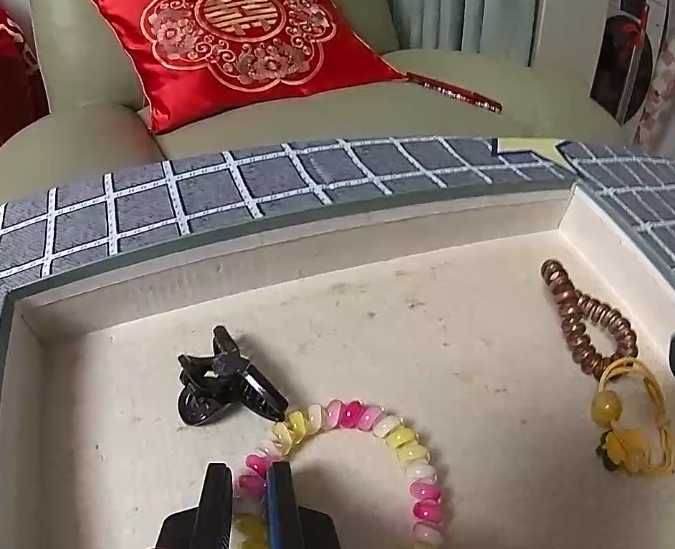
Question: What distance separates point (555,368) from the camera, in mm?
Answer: I'd say 168 millimetres.

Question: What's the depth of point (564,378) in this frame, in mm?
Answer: I'd say 164 millimetres.

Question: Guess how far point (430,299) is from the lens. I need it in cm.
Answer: I'd say 18.9 centimetres.

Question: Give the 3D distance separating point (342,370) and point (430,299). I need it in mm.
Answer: Approximately 55 millimetres.

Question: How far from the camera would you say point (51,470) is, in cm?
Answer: About 11.5 centimetres.

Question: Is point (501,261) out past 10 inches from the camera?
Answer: No

